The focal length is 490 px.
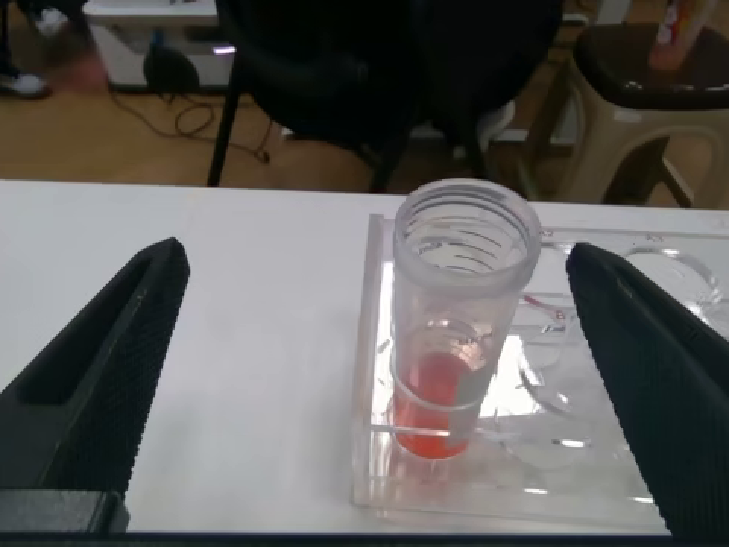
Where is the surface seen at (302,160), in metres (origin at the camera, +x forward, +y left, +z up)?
(1.524, 0.192, 0.350)

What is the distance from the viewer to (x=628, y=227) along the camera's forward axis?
0.278 m

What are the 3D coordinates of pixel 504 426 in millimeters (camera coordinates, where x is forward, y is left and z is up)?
(196, -55, -60)

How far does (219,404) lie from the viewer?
207mm

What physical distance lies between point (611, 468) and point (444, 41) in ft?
2.018

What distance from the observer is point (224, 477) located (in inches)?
7.36

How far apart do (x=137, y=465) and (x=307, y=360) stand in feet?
0.265

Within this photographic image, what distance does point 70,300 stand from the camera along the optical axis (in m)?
0.245

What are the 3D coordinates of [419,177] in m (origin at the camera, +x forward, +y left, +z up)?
(1.474, -0.162, 0.286)

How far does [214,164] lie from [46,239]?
1.050 metres

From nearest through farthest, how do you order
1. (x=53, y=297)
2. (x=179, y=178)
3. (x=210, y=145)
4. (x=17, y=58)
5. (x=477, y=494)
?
(x=477, y=494)
(x=53, y=297)
(x=179, y=178)
(x=210, y=145)
(x=17, y=58)

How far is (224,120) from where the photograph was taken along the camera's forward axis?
47.67 inches

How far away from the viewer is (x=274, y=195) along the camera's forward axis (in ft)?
0.980

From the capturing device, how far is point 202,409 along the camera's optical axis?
206mm

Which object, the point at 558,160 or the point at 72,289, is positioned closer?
the point at 72,289

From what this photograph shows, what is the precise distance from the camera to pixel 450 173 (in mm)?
1483

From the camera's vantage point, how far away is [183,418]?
0.203 metres

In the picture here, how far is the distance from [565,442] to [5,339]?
0.257m

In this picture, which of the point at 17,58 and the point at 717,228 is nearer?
the point at 717,228

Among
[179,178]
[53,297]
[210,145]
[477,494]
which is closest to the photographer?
[477,494]

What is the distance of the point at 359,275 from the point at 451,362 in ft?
0.457

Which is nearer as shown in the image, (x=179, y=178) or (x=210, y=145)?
(x=179, y=178)

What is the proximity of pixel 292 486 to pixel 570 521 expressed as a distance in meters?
0.102
